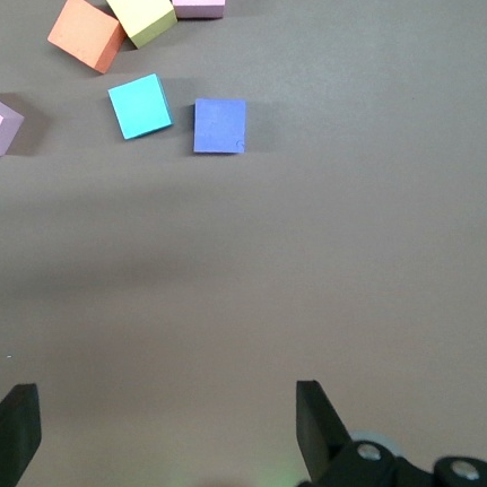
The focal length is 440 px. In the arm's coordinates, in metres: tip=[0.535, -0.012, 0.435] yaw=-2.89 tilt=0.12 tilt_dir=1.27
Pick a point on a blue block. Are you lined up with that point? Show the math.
Blue block: pixel (139, 99)
Spot straight below the gripper: (206, 203)
Offset right in the picture ~ -0.074 m
Offset up in the picture ~ 0.133 m
Picture right, in the arm's axes = (cos(yaw), sin(yaw)) = (cos(-2.89), sin(-2.89)) = (-0.969, -0.249)
Picture up, in the arm's axes = (-sin(yaw), cos(yaw)) = (0.249, -0.969)
Move = offset right * picture right + offset up * picture up = -0.074 * (-0.969, -0.249) + 0.133 * (0.249, -0.969) = (0.105, -0.110) m
Target = tip + move = (0.535, -0.012) + (0.105, -0.110) = (0.640, -0.122) m
Length of the move = sqrt(0.105**2 + (-0.110)**2) = 0.152 m
Lined up (within 0.02 m)? 0.152 >= 0.02, so no
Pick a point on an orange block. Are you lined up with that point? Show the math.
Orange block: pixel (88, 34)
Spot straight below the gripper: (206, 203)
Offset right in the picture ~ -0.130 m
Offset up in the picture ~ 0.206 m
Picture right, in the arm's axes = (cos(yaw), sin(yaw)) = (cos(-2.89), sin(-2.89)) = (-0.969, -0.249)
Picture up, in the arm's axes = (-sin(yaw), cos(yaw)) = (0.249, -0.969)
Move = offset right * picture right + offset up * picture up = -0.130 * (-0.969, -0.249) + 0.206 * (0.249, -0.969) = (0.177, -0.167) m
Target = tip + move = (0.535, -0.012) + (0.177, -0.167) = (0.712, -0.179) m
Length of the move = sqrt(0.177**2 + (-0.167)**2) = 0.243 m
Lined up (within 0.02 m)? 0.243 >= 0.02, so no
